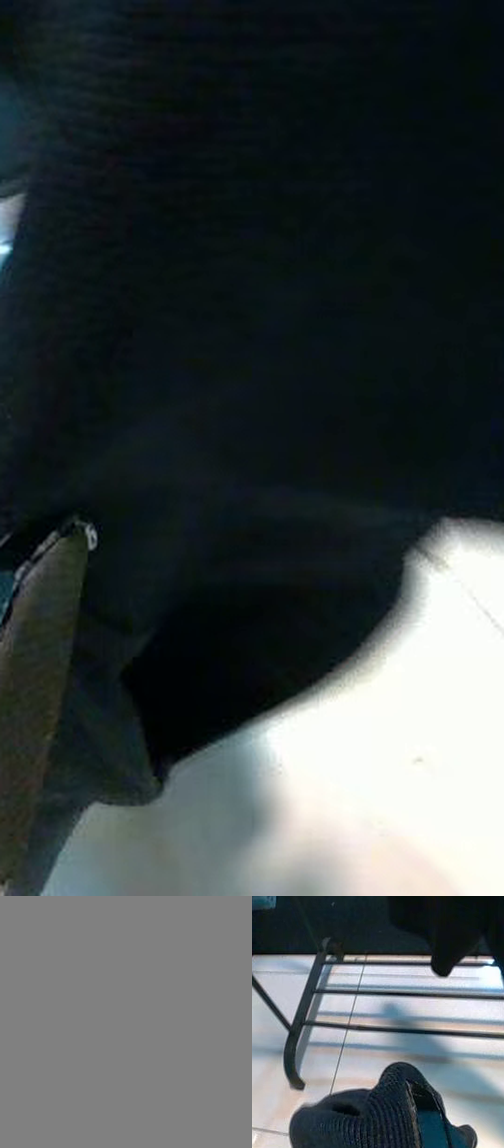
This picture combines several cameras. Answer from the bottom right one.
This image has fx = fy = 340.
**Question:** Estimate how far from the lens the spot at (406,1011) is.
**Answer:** 1029mm from the camera.

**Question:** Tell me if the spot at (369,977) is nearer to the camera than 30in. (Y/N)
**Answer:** N

